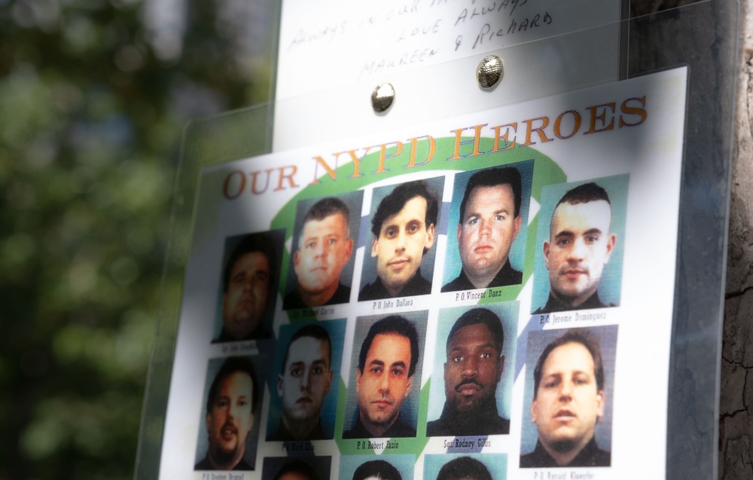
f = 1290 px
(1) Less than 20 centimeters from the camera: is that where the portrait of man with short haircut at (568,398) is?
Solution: no
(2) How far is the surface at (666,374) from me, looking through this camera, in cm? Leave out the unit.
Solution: 46.7
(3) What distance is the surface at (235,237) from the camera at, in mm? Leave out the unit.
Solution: 616
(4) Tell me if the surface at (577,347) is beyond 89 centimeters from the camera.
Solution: no
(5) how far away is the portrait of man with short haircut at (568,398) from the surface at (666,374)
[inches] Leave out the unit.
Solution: 1.6
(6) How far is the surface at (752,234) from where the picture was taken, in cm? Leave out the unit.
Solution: 54.1
